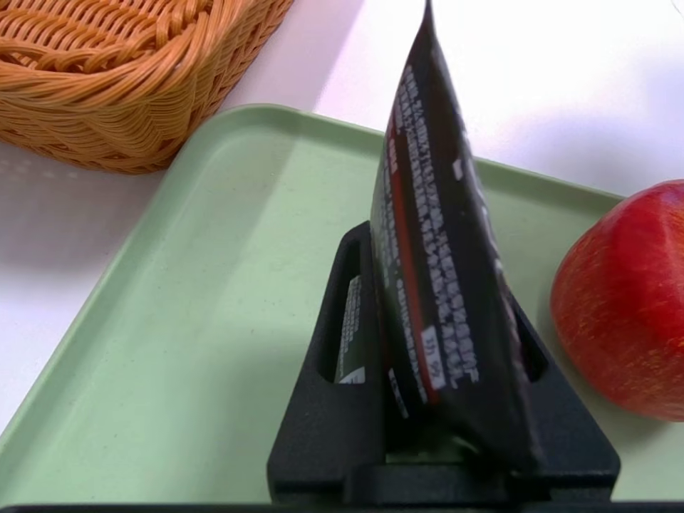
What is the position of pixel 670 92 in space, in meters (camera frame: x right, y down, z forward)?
(0.198, -0.099, 0.262)

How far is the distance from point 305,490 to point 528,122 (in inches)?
9.24

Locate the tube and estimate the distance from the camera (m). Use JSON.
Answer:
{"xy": [437, 250], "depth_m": 0.067}

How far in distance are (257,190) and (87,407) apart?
0.358ft

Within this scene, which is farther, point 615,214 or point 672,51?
point 672,51

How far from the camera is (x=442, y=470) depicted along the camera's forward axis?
0.06m

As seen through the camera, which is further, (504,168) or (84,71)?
(504,168)

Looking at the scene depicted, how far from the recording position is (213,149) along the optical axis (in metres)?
0.22

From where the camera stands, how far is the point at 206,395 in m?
0.17

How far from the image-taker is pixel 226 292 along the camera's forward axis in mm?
190

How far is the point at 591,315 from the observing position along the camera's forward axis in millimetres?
139

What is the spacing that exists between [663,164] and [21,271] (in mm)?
311

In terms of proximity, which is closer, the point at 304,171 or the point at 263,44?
the point at 304,171

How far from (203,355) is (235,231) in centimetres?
5.6

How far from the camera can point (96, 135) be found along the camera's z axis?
0.18 metres

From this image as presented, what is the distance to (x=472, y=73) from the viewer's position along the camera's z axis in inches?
10.39

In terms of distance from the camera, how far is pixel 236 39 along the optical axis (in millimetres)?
211

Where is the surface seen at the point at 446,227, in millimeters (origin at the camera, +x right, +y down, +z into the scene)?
(15, -4, 65)
